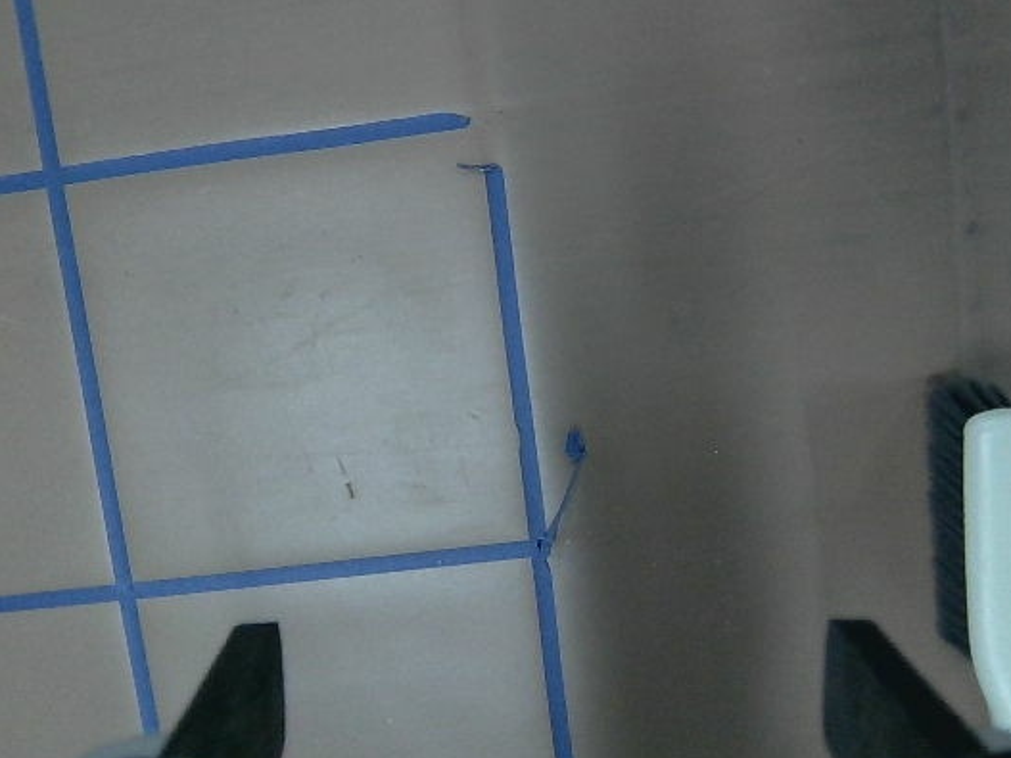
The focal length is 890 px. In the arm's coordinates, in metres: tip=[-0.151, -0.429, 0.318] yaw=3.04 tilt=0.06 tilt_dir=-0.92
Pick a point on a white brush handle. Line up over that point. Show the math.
White brush handle: at (1006, 440)
Where the gripper would land: (546, 385)
Gap right in the picture ≈ 0.217 m
Gap up in the picture ≈ -0.021 m
Picture right, in the arm's axes = (cos(yaw), sin(yaw)) = (cos(3.04), sin(3.04)) = (-0.995, 0.101)
Picture up, in the arm's axes = (-sin(yaw), cos(yaw)) = (-0.101, -0.995)
Move = gap right × picture right + gap up × picture up = 0.217 × (-0.995, 0.101) + (-0.021) × (-0.101, -0.995) = (-0.214, 0.043) m
New position = tip + move = (-0.151, -0.429) + (-0.214, 0.043) = (-0.365, -0.386) m
Distance to move = √((-0.214)² + 0.043²) = 0.218 m
Lined up before moving (within 0.02 m)? 0.218 ≥ 0.02, so no
